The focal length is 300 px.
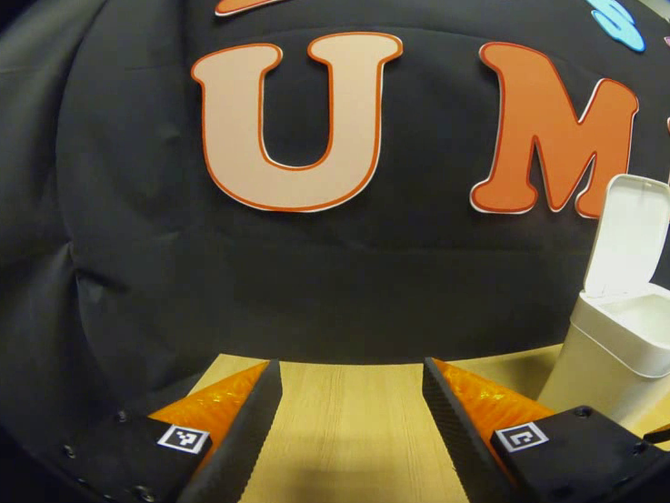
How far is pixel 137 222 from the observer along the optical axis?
0.422 m

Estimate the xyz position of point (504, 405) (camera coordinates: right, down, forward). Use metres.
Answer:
(0.066, 0.071, 0.087)

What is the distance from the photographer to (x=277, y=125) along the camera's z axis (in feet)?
1.261

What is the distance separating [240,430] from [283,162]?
15.76 inches

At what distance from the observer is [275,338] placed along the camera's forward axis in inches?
23.63

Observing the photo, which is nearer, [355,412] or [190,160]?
[190,160]

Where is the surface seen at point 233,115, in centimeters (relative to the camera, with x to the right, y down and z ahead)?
(-15.8, -23.0, 37.8)

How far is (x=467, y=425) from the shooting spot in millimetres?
79

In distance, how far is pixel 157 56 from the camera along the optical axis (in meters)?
0.323

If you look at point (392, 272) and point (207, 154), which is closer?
point (207, 154)

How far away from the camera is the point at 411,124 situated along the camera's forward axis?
365 mm

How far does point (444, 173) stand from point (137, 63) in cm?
56.2

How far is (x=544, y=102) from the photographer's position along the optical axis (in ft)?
1.002

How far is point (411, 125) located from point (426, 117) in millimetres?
26

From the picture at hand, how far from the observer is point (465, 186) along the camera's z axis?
403 mm

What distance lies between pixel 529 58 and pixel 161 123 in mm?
610

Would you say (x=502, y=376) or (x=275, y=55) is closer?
(x=275, y=55)
